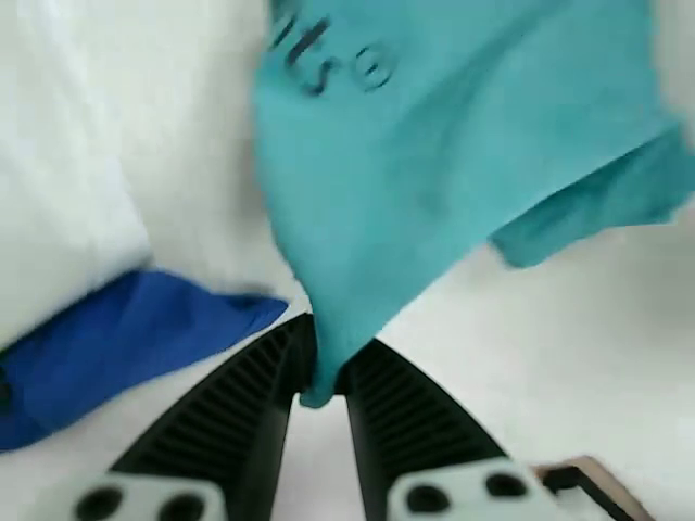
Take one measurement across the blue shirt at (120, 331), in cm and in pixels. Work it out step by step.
Physical span ≈ 4.1 cm
Opposite edges: (100, 289), (145, 381)
Span in pixels = sqrt((145 - 100)^2 + (381 - 289)^2) = 102 px
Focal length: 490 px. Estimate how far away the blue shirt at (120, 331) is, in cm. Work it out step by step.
Distance = focal length * physical span / span in pixels = 490 * 4.1 / 102 = 19.7 cm
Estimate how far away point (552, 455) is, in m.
0.215
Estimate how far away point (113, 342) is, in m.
0.181
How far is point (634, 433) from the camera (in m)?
0.211
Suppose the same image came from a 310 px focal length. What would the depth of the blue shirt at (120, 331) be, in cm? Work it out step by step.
Distance = focal length * physical span / span in pixels = 310 * 4.1 / 102 = 12.5 cm
